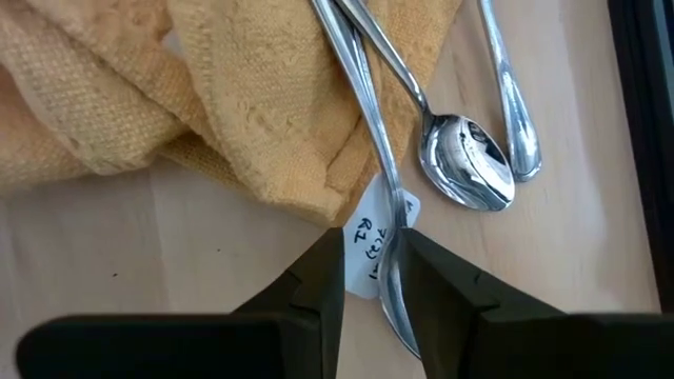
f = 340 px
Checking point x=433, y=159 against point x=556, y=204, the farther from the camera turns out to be point x=556, y=204.
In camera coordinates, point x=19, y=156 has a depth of 0.096 m.
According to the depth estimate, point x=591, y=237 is 0.183 m from the camera.
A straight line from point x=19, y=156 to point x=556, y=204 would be 0.222 m long.
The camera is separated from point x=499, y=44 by 0.171 m.
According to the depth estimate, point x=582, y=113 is 0.187 m from the camera.
